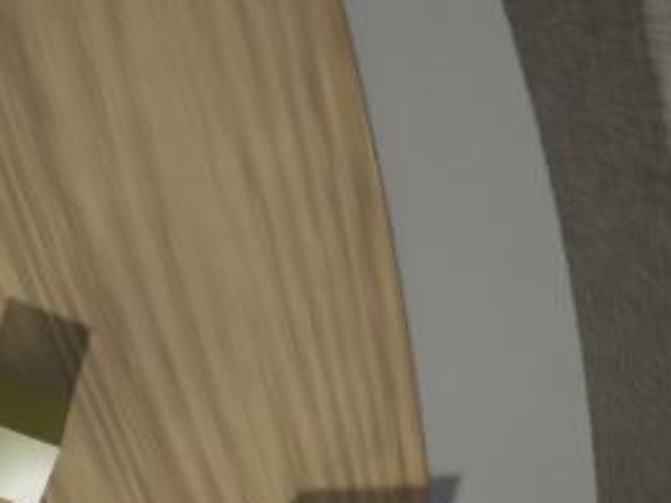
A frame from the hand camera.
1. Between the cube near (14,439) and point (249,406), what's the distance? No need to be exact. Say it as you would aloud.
eight centimetres
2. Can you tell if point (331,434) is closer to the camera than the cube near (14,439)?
no
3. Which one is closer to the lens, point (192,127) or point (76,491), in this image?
point (192,127)
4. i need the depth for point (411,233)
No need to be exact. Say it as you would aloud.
twenty-three centimetres
